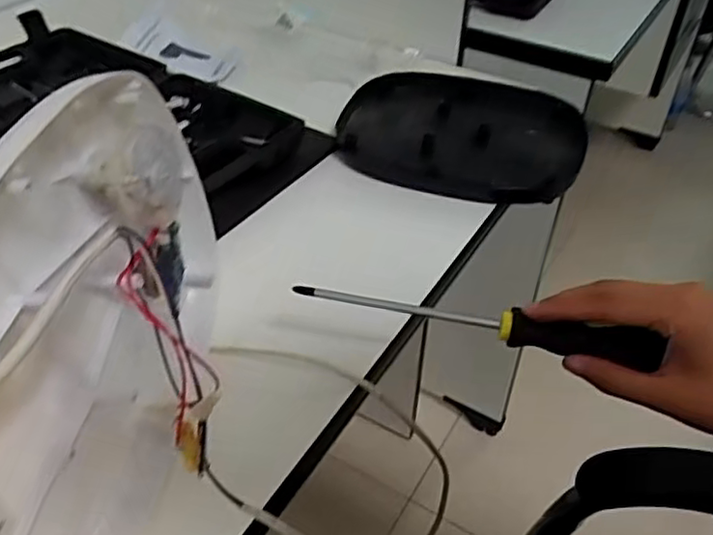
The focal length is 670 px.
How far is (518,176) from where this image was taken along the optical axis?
0.581 m

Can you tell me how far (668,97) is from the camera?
1.963 meters

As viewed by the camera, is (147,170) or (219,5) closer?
(147,170)

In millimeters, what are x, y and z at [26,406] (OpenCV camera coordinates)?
(-157, 66, 319)

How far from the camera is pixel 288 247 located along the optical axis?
530 mm

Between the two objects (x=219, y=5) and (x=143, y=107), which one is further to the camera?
(x=219, y=5)

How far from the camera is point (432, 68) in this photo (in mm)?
711

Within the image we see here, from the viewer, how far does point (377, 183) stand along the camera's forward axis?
0.569 m

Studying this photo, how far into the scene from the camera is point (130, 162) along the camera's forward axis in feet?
1.062

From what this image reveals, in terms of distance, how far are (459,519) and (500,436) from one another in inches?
6.52

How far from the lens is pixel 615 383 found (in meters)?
0.364

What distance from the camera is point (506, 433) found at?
1.228m

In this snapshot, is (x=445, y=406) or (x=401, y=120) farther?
(x=445, y=406)

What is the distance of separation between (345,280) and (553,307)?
0.231m

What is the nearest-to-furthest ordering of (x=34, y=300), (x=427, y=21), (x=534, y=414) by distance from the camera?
(x=34, y=300), (x=427, y=21), (x=534, y=414)

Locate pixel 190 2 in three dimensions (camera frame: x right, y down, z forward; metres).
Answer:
(-0.217, -0.347, 0.876)

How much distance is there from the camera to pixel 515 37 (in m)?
0.833

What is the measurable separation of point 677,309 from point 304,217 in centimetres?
28.5

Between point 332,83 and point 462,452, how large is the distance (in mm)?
773

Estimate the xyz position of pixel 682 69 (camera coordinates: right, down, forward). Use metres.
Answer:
(0.939, -0.572, 1.929)

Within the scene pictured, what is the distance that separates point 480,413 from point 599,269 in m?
1.000

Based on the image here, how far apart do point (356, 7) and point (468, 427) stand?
2.615 ft

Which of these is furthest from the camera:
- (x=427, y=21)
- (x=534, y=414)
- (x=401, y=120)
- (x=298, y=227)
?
(x=534, y=414)
